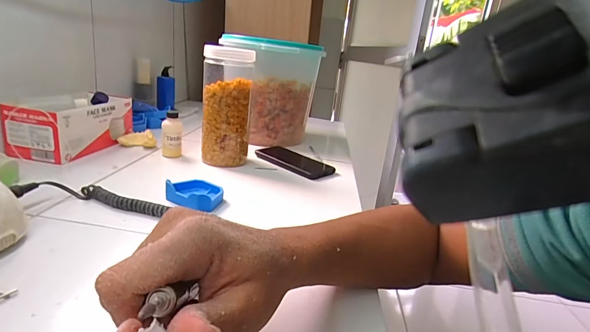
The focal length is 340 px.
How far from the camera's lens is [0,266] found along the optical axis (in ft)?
1.037

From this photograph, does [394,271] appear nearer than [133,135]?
Yes

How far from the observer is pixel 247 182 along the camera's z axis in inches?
24.50

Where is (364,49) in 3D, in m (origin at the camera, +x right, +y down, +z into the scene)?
(0.366, -0.616, 1.811)

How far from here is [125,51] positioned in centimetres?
82.2

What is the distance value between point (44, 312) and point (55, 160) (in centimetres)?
36.2

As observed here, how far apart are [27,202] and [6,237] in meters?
0.108

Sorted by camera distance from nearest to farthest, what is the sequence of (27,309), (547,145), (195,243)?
(195,243) → (27,309) → (547,145)

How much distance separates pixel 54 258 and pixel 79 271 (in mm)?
37

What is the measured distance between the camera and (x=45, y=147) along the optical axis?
0.548m

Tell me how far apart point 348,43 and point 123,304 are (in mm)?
2079

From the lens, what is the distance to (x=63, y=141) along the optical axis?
21.70 inches

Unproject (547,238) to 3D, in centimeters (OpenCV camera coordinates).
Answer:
(20.7, 6.0, 28.2)

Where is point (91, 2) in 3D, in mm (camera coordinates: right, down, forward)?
(-423, -339, 705)

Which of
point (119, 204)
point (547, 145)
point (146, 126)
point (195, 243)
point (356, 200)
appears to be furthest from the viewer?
point (146, 126)

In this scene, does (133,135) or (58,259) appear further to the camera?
(133,135)

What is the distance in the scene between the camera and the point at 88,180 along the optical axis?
0.538 meters

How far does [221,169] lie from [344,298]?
1.219 ft

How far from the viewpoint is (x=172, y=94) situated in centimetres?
104.3

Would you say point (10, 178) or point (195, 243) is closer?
point (195, 243)

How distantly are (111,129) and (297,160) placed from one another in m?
0.371

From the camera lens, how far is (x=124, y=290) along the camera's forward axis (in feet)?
0.527

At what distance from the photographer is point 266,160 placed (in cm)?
69.9
